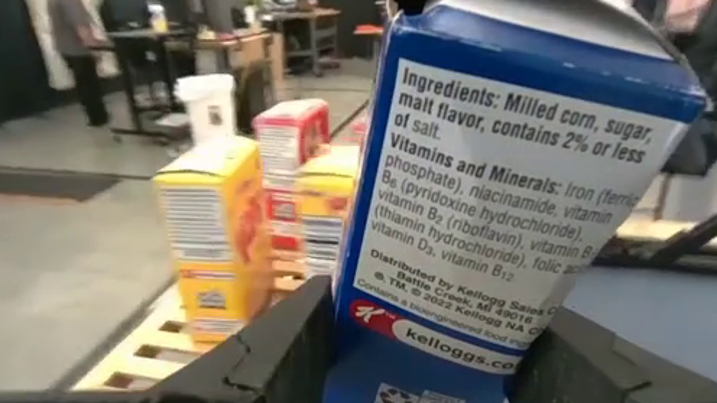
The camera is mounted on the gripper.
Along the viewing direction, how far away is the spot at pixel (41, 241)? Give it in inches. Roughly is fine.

105 in

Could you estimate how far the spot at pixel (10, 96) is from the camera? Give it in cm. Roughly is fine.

453 cm

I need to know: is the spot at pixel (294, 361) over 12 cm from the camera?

no

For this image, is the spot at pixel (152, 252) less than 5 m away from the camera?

yes

